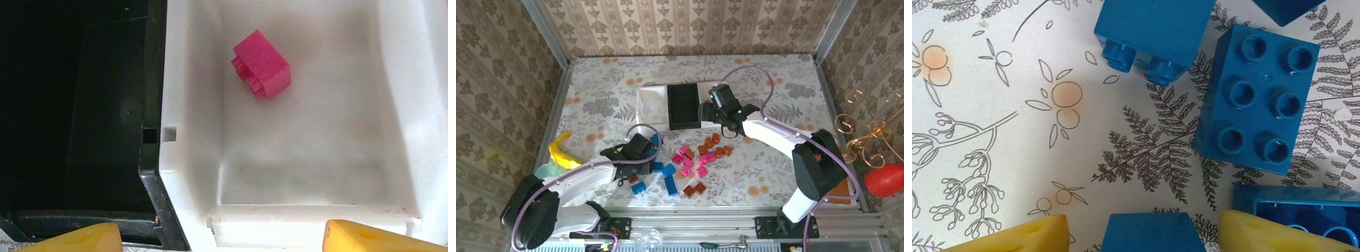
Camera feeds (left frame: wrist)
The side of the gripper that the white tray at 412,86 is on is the right.
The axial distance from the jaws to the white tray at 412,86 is 0.068 meters.
